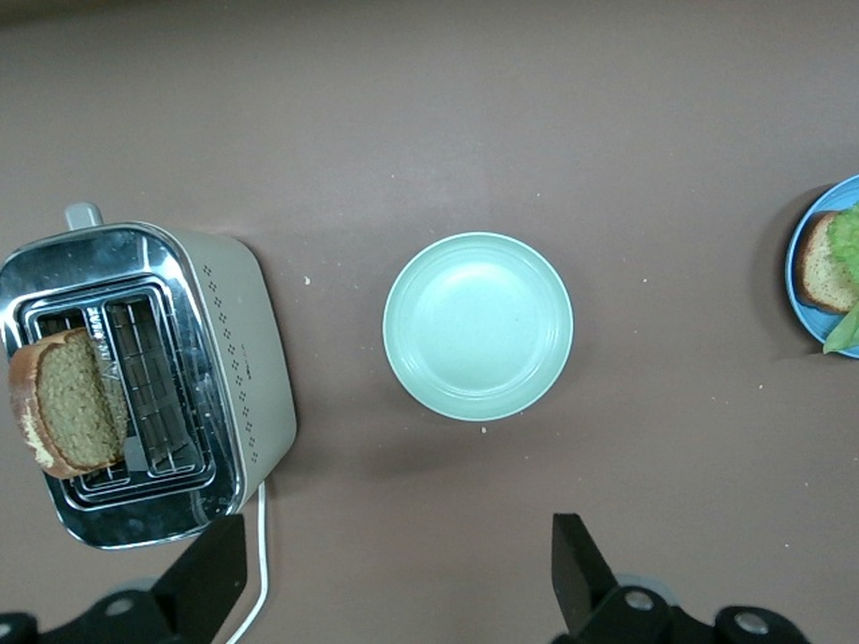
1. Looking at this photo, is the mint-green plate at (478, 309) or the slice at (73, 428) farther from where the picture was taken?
The mint-green plate.
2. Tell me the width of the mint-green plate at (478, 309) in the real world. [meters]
About 0.197 meters.
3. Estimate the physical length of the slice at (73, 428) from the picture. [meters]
About 0.099 meters.
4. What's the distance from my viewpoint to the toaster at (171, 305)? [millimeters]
About 381 millimeters.
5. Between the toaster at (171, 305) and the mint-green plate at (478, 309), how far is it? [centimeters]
About 29.9 centimeters.
